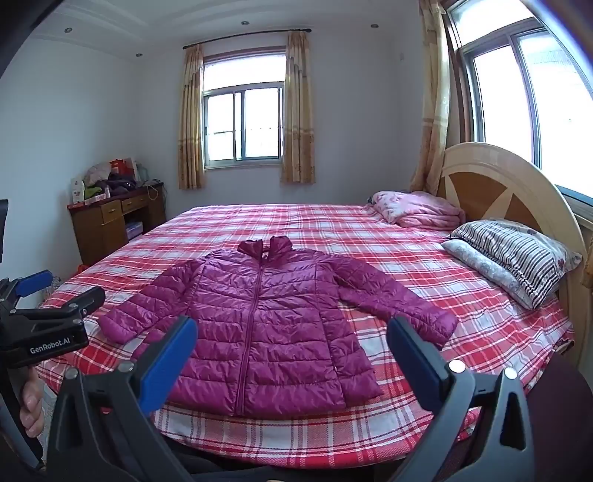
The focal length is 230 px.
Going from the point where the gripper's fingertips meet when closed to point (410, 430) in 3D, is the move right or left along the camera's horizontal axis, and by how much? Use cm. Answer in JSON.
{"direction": "right", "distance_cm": 17.3}

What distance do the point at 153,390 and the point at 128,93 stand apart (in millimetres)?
3301

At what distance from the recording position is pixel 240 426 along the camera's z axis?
0.25 metres

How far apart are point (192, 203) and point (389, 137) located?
7.271ft

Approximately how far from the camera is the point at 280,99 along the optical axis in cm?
194.3

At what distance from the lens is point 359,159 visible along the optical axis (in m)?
2.04

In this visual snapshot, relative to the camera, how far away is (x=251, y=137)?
2149mm

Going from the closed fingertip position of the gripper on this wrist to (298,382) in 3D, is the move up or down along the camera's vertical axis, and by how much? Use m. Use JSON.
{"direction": "down", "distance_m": 0.159}

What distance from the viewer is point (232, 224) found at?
3.688ft

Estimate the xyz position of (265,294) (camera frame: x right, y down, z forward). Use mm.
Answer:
(-56, 96, 522)

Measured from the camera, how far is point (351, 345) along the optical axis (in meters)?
0.36

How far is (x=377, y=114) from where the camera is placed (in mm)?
1852

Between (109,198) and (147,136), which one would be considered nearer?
(109,198)

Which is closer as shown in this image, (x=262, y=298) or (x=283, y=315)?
(x=283, y=315)

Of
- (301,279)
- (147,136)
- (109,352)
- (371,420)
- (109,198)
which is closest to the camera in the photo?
(371,420)

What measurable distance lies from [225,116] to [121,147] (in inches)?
54.64

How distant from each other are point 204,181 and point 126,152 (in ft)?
4.07

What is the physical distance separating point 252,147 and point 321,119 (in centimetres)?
76.5

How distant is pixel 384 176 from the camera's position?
6.782 ft

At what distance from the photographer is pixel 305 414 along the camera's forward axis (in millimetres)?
263

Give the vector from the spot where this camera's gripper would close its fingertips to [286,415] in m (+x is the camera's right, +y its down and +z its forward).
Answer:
(-0.006, 0.192, 0.132)

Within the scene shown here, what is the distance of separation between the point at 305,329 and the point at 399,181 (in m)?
2.15

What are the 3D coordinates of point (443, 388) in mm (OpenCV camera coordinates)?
(60, 53, 62)

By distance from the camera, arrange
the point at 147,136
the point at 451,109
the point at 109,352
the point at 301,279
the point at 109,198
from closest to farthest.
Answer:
1. the point at 109,352
2. the point at 301,279
3. the point at 451,109
4. the point at 109,198
5. the point at 147,136

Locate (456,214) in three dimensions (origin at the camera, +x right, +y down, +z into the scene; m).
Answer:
(0.929, -0.214, 1.008)

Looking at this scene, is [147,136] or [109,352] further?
[147,136]

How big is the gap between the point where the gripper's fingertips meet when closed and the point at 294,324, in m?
0.31
